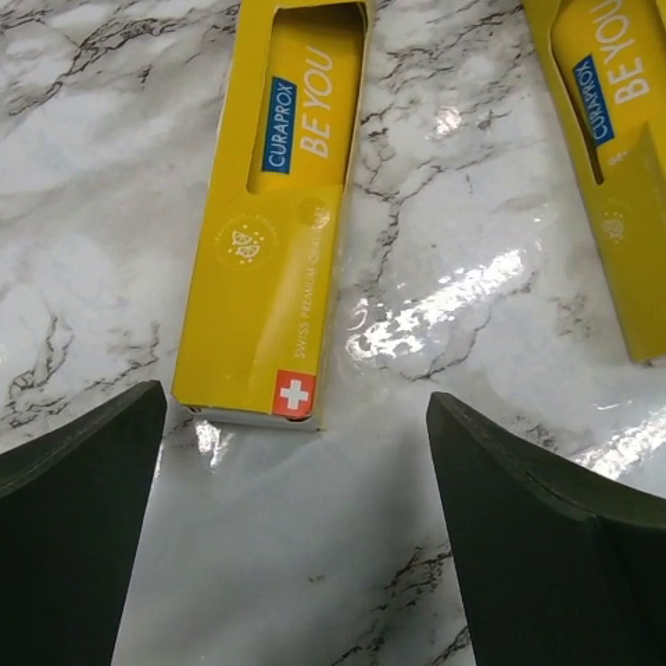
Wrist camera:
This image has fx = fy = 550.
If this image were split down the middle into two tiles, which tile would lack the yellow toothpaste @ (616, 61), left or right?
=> left
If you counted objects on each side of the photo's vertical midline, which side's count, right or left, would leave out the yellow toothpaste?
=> left
